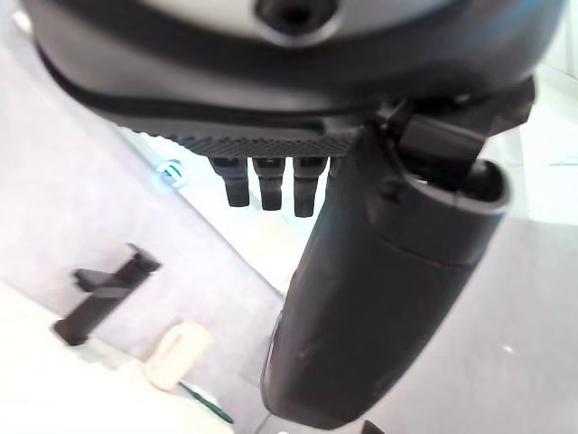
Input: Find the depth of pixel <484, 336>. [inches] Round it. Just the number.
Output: 35
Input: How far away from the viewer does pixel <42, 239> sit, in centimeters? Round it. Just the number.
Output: 44
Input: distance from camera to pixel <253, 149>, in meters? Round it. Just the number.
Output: 0.08
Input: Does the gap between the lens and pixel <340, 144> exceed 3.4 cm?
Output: Yes.
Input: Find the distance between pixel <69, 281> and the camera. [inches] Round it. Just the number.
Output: 19
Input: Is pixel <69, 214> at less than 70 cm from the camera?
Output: Yes.
